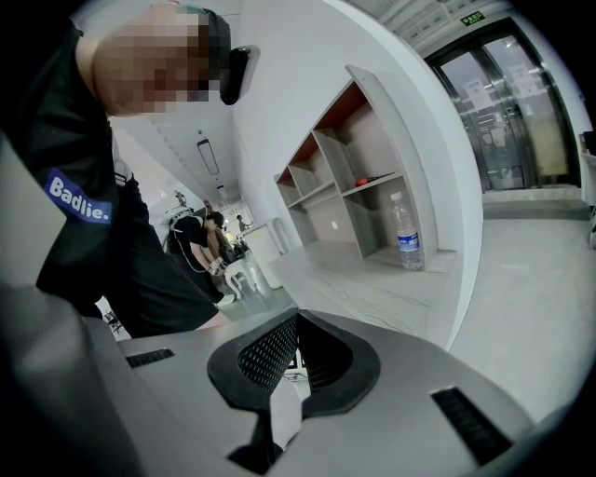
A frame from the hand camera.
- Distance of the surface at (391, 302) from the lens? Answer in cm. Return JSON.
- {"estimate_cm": 27.6}
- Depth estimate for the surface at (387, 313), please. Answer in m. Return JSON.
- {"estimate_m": 0.254}
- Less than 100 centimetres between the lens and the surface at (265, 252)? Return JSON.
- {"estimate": false}
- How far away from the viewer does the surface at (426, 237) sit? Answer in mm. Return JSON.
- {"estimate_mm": 283}
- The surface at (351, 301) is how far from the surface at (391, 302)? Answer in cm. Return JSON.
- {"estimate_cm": 10.0}
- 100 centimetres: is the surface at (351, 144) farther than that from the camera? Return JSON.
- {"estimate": false}
